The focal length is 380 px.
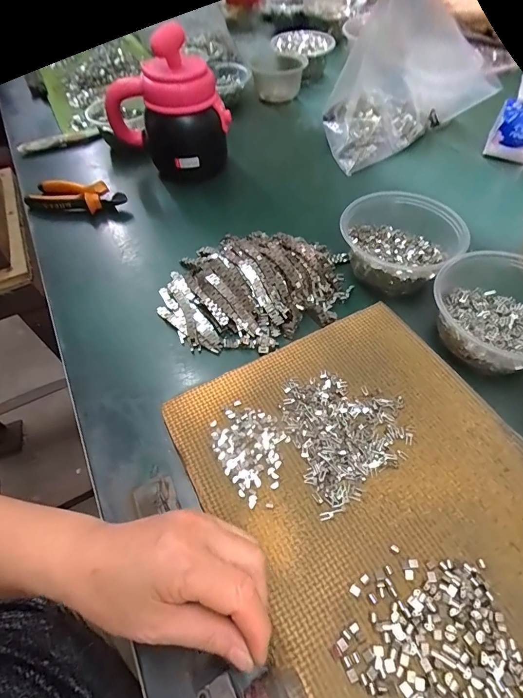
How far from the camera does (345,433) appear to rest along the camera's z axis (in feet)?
1.08

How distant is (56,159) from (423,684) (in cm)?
79.2

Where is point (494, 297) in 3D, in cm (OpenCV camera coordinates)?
(25.1, -5.5, 40.8)

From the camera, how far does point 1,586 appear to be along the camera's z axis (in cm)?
24.1

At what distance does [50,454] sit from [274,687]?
3.815ft

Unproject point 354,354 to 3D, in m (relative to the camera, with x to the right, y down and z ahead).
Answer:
(0.094, 0.006, 0.384)

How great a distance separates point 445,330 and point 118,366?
13.09 inches

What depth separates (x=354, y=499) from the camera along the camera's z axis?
30.0 cm

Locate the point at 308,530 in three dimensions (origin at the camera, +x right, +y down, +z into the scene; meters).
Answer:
(0.035, 0.138, 0.288)

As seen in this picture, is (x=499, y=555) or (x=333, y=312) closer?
(x=499, y=555)

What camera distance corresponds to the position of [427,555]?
0.28 m

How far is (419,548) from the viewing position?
27.9 cm

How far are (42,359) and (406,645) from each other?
4.187 feet

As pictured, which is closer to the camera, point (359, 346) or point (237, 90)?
point (359, 346)

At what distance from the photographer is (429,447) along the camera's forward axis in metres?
0.33

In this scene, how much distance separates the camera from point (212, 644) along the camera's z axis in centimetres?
21.4

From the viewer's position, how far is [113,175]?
596mm

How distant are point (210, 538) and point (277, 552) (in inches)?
2.99

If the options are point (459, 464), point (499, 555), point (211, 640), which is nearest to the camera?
point (211, 640)

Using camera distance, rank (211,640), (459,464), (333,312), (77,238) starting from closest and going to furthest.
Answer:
(211,640)
(459,464)
(333,312)
(77,238)

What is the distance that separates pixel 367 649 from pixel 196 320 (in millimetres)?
313

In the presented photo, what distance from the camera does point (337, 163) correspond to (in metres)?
0.59

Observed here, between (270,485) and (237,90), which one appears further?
(237,90)
